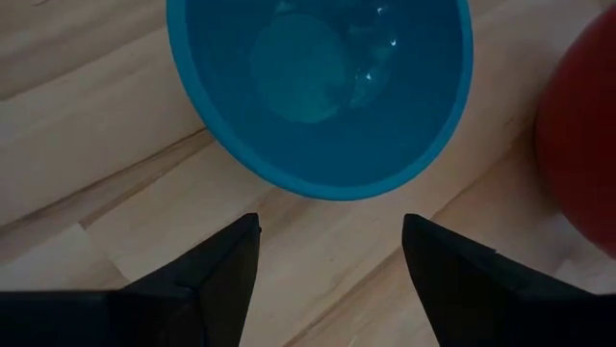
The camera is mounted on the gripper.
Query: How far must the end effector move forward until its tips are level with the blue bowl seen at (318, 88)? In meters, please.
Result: Approximately 0.108 meters.
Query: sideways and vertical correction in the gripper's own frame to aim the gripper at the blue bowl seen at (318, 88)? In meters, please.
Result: Left by 0.006 meters, up by 0.040 meters.
